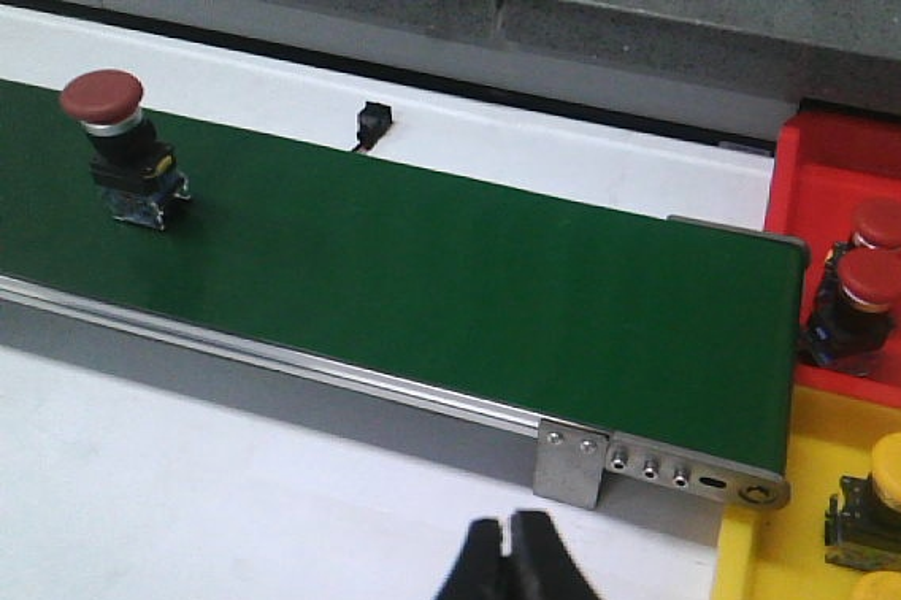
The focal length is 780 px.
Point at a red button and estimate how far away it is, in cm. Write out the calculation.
Position in the image: (103, 96)
Opposite edges: (61, 97), (140, 97)
Apparent size = 140 - 61 = 79 px
Real size ≈ 3.7 cm
Distance = focal length × real size / apparent size = 780 × 3.7 / 79 = 36.5 cm
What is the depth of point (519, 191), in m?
0.45
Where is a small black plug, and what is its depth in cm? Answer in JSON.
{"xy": [375, 118], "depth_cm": 60.2}
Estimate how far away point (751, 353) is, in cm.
38.1
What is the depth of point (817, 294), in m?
0.47
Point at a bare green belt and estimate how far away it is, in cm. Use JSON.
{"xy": [622, 334], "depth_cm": 38.7}
